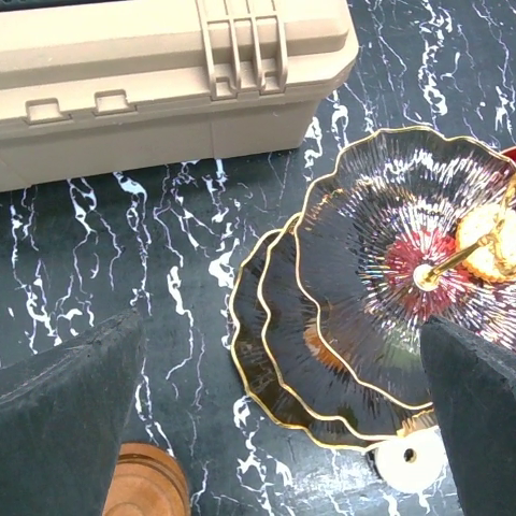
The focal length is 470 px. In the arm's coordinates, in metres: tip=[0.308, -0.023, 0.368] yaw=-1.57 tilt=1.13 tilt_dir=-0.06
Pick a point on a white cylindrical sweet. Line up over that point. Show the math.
White cylindrical sweet: at (409, 457)
Spot straight below the gripper: (243, 359)
Offset right in the image ≈ 0.169 m
Offset up in the image ≈ -0.096 m
Image right, in the arm's axes = (cos(yaw), sin(yaw)) = (cos(-1.57), sin(-1.57)) = (0.001, -1.000)
Image up, in the arm's axes = (-sin(yaw), cos(yaw)) = (1.000, 0.001)
Move = offset right × image right + offset up × image up = 0.169 × (0.001, -1.000) + (-0.096) × (1.000, 0.001) = (-0.096, -0.169) m
Target = tip + move = (0.308, -0.023) + (-0.096, -0.169) = (0.212, -0.192) m
Distance to move = √((-0.096)² + (-0.169)²) = 0.194 m
Already lined up (within 0.02 m)? 0.194 ≥ 0.02, so no
